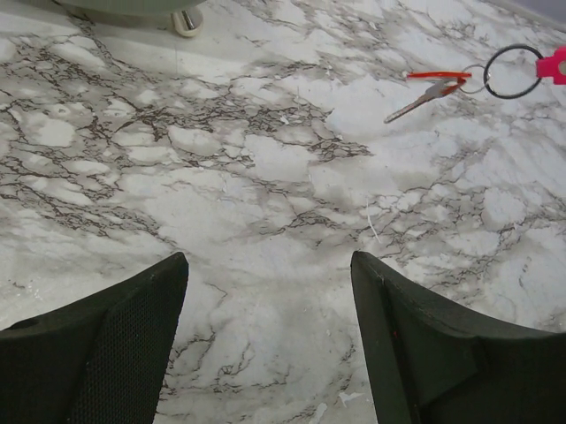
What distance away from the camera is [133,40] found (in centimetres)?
27.4

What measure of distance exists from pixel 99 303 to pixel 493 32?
64.8 centimetres

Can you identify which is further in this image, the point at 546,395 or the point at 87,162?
the point at 87,162

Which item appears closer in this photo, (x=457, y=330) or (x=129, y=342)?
(x=457, y=330)

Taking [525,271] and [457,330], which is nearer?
[457,330]

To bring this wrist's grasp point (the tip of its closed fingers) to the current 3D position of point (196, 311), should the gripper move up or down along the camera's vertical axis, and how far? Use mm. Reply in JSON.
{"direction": "down", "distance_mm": 42}

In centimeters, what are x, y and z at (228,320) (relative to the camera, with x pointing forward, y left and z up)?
(22.7, 3.8, -6.8)

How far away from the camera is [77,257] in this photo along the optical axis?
0.675 feet

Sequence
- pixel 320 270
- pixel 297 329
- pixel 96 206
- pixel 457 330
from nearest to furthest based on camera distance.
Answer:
pixel 457 330, pixel 96 206, pixel 297 329, pixel 320 270

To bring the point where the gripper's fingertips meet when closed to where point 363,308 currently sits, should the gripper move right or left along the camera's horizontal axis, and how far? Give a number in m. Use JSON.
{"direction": "right", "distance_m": 0.036}

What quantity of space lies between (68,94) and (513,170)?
0.461 meters

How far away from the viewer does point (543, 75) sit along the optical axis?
7.28 inches

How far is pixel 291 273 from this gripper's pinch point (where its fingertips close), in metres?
0.109

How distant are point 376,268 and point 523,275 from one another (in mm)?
317

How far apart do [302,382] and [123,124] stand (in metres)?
0.219

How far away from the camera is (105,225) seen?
218 millimetres

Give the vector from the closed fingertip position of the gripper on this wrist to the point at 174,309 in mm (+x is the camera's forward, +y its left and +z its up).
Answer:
(-20, 34, -16)

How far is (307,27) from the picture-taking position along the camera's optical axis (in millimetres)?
362

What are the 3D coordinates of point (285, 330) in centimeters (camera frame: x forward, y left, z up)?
(23.8, 0.1, -7.9)

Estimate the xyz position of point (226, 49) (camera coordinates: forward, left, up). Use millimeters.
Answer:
(309, 53, 150)

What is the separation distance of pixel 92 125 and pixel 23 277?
0.108 metres

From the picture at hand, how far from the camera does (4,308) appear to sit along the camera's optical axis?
0.184m

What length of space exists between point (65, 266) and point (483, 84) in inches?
20.19

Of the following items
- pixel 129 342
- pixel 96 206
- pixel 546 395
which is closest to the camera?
pixel 546 395

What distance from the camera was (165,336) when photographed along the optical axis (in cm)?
11.9

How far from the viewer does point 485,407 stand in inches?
2.28

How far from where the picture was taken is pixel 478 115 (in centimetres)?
42.7
